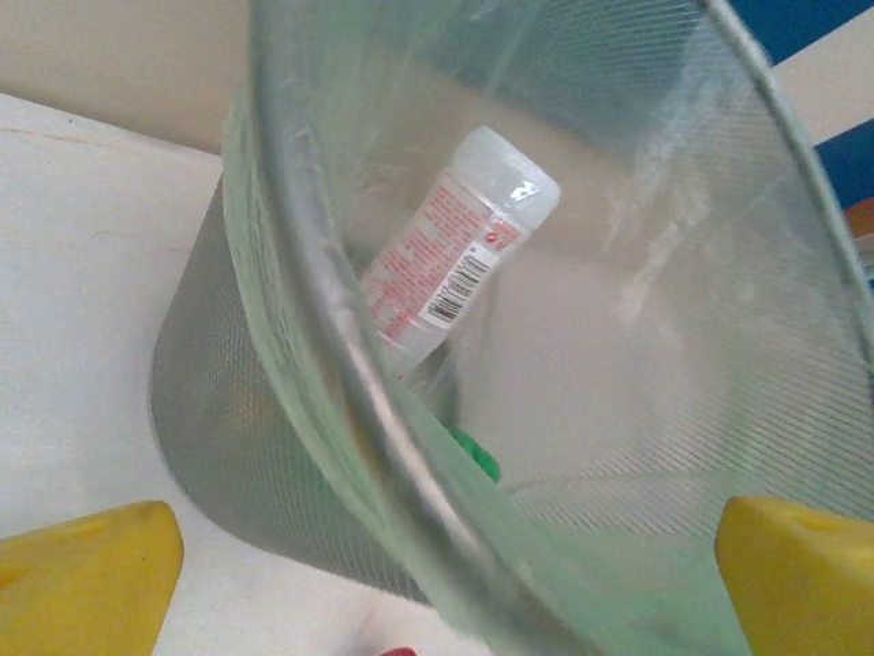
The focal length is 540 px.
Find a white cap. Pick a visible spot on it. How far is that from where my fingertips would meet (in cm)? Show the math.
Where the fingertips would meet: pixel (446, 527), depth ≈ 9.4 cm
White cap: pixel (505, 175), depth ≈ 24.1 cm
Forward = object depth - fingertip depth = 24.1 - 9.4 = 14.7 cm
Right of the fingertips ≈ 2.9 cm
Down from the fingertips ≈ -10.3 cm
Straight-line distance = √(forward² + right² + down²) = √(14.7² + 2.9² + (-10.3)²) = 18.2 cm
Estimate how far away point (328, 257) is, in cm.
8.1
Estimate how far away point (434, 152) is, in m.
0.254
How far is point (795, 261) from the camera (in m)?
0.244
